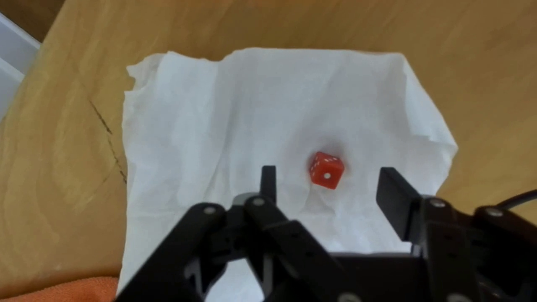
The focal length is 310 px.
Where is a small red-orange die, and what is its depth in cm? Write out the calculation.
Pixel: (326, 170)
Edges: (310, 165), (341, 175)
Size in the image = sqrt((341 - 310)**2 + (175 - 165)**2) = 33 px
Actual size ~ 1.9 cm
Depth = focal length * actual size / size in the image = 310 * 1.9 / 33 = 17.8 cm
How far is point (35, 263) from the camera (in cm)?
22.1
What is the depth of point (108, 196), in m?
0.200
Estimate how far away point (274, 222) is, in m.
0.104
